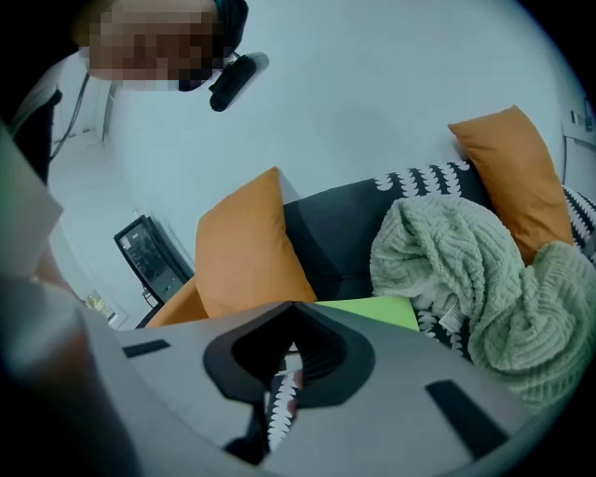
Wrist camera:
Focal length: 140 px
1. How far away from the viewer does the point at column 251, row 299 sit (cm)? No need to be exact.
31 cm.
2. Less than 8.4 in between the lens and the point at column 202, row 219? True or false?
False.
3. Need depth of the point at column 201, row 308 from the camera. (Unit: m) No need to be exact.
0.51 m.
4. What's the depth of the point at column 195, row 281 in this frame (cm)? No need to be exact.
54 cm.
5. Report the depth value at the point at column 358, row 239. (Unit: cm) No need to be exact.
41 cm.
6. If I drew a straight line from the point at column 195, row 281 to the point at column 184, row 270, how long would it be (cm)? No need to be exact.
89 cm.
